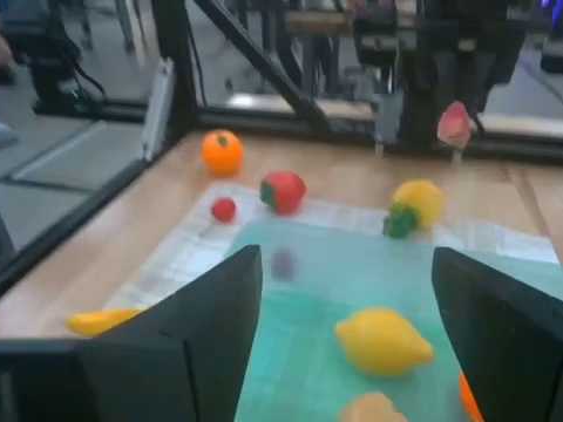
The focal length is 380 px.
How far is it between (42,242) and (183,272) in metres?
0.16

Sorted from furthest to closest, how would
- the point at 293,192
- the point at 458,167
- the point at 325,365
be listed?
the point at 458,167 > the point at 293,192 > the point at 325,365

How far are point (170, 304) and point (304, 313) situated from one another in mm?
234

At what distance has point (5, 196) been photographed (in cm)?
204.2

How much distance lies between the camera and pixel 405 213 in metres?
0.35

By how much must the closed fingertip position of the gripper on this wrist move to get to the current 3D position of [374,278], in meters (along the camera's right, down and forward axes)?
(0.054, 0.034, 0.178)

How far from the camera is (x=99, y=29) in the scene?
4.54 m

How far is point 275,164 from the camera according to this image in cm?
51.3

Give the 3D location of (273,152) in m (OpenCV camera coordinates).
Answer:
(-0.010, -0.083, 0.544)

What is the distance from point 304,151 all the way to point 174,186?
188mm

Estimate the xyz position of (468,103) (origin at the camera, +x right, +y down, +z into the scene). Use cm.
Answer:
(14.0, -8.0, 27.3)

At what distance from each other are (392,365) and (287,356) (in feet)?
0.24

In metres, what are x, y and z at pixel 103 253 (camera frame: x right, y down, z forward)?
(-0.168, 0.041, 0.371)

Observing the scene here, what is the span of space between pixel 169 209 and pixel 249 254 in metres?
0.35

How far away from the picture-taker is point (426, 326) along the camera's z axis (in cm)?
28.0

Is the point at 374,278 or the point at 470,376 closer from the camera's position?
the point at 470,376

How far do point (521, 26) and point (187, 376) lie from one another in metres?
0.32

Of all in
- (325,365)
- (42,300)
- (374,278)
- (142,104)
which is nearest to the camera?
(325,365)

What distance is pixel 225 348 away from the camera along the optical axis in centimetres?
8.0

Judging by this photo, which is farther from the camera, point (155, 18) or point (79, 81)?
point (79, 81)

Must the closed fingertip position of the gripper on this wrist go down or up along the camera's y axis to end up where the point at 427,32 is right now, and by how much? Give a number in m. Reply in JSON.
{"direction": "up", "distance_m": 0.159}

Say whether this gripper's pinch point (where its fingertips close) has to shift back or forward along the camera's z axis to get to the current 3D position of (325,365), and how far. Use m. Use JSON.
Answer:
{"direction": "forward", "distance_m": 0.153}

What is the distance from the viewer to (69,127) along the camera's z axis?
2.79 meters

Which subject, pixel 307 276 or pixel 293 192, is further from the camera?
pixel 293 192

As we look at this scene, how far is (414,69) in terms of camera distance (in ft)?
1.06

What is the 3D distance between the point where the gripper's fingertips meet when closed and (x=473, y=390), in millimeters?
43

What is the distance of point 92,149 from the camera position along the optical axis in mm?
2494
